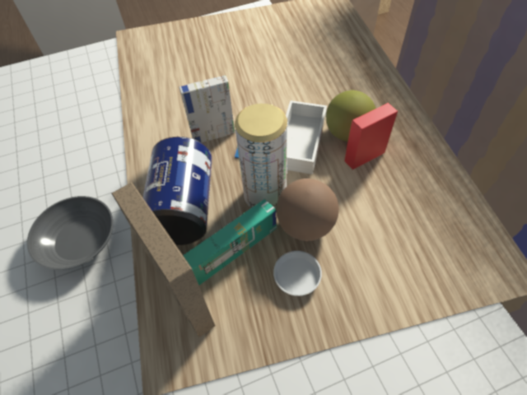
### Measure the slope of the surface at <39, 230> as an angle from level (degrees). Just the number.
51

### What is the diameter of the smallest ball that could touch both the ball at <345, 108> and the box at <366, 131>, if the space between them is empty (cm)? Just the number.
0.4

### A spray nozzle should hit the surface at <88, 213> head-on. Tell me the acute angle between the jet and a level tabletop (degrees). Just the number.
51

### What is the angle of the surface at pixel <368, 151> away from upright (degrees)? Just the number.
0

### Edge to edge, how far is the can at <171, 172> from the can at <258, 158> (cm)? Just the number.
3.8

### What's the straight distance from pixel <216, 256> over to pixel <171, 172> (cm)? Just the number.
10.4

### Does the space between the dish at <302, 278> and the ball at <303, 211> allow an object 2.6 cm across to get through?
No.

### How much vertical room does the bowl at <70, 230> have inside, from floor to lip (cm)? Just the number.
2.1

